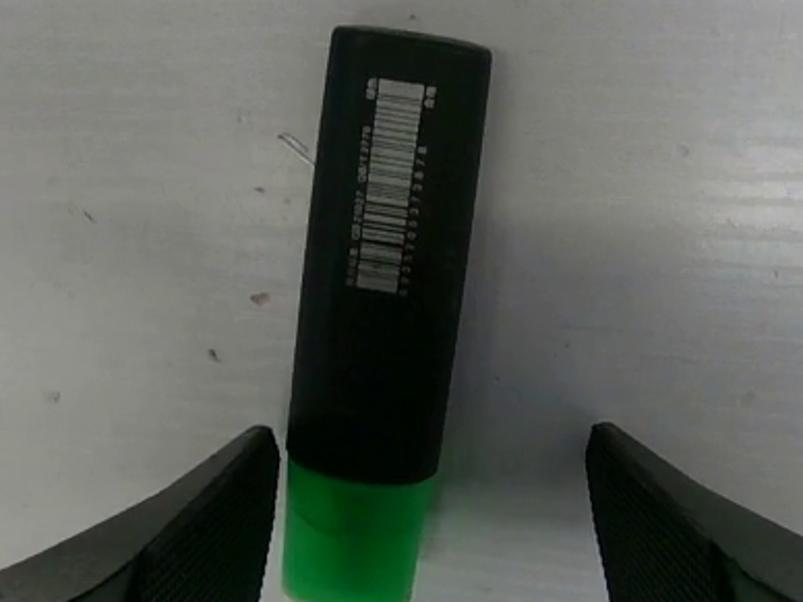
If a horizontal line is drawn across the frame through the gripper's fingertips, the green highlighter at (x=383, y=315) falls above it.
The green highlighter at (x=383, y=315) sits 3.2 cm from the gripper's fingertips.
